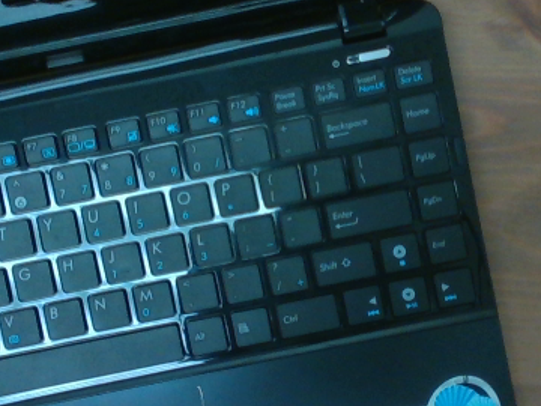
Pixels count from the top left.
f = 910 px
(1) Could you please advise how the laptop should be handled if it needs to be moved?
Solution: Support it from beneath its base with a gentle, steady grip, and avoid pressing on the keys or pulling on the screen.
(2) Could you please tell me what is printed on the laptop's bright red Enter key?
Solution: The Enter key is actually black, and it is printed with the word "Enter" and an arrow.
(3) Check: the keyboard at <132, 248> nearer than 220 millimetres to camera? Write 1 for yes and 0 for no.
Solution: 0
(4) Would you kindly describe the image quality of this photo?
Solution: Slightly soft and grainy.
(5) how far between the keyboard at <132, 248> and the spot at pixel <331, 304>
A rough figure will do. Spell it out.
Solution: eighty-four millimetres
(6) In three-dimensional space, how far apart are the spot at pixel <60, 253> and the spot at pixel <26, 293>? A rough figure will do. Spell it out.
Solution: twenty-one millimetres
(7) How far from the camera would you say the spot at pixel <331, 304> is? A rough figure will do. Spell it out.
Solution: three hundred sixty-eight millimetres
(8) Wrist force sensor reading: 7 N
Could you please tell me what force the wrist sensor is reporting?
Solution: The wrist force sensor is reporting 7 N.
